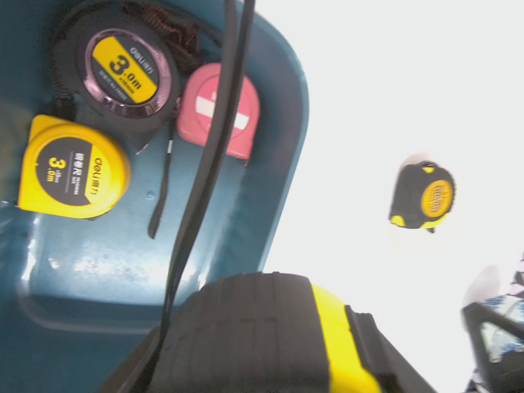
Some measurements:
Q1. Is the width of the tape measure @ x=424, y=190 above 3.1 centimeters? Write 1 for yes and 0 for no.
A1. 1

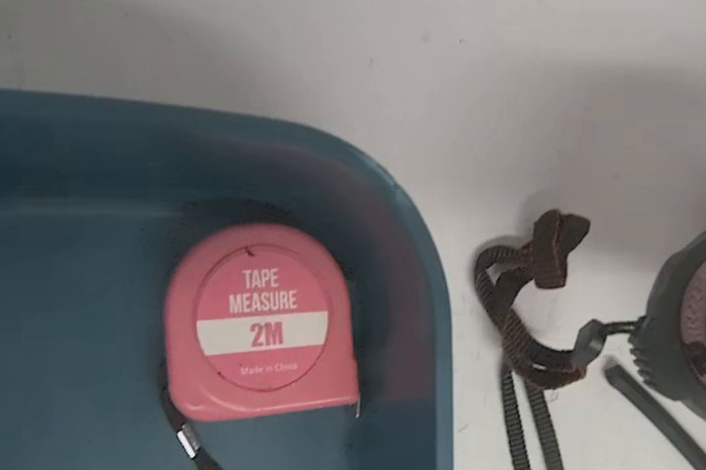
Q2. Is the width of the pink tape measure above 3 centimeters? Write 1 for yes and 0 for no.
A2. 1

